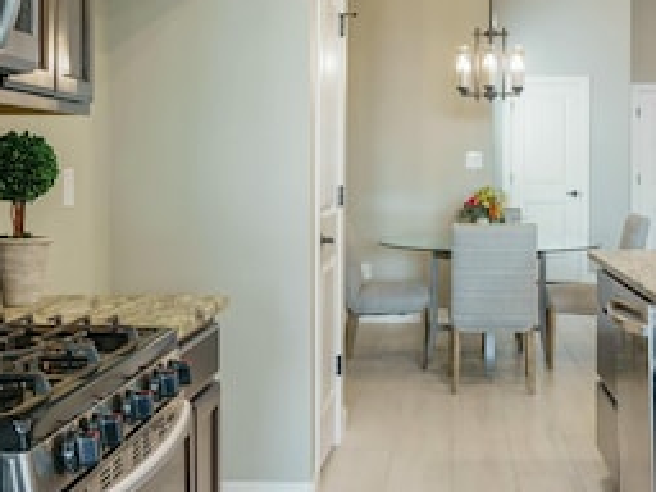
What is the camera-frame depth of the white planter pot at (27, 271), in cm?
209.4
